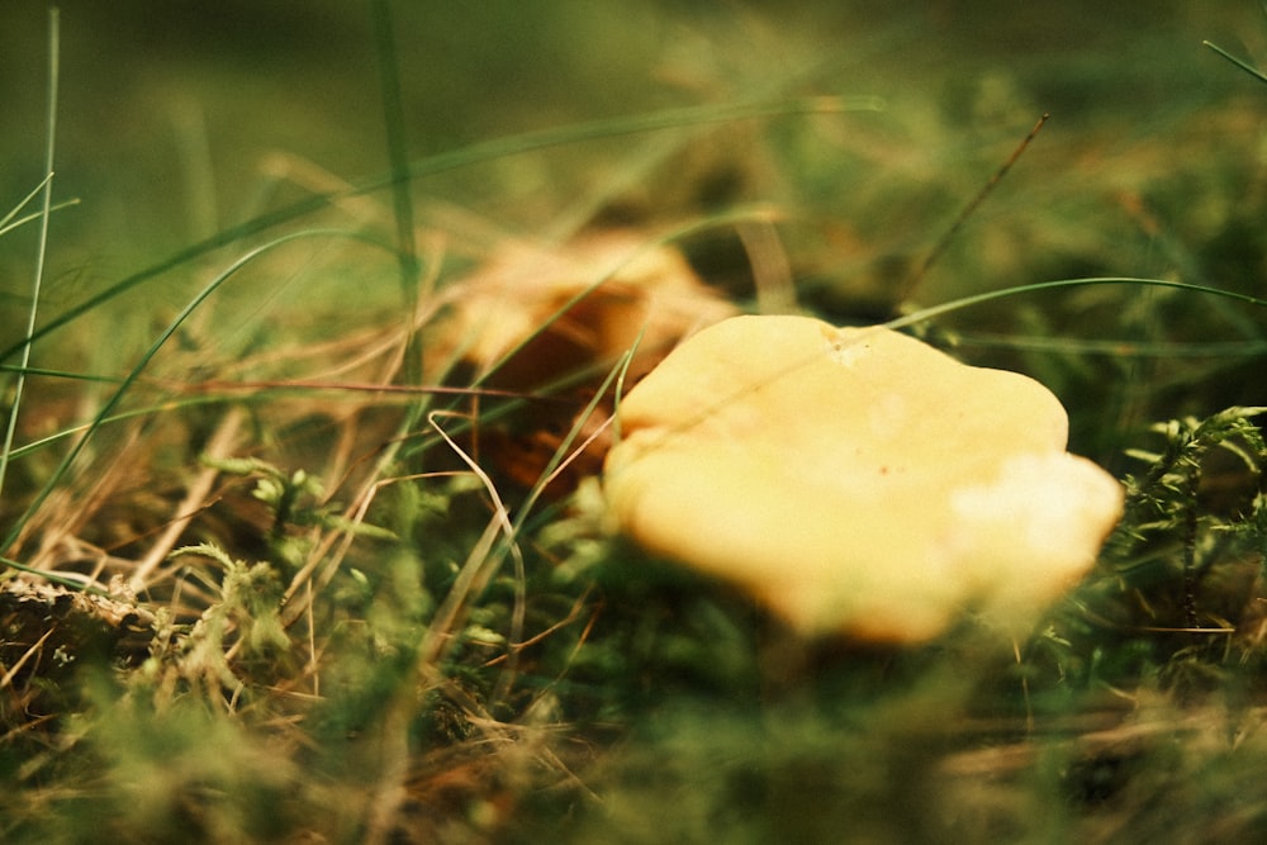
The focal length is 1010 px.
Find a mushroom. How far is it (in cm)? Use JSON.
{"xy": [855, 480], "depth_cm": 10.7}
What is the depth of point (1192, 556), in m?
0.117
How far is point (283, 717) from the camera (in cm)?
10.8
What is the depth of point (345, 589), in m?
0.121
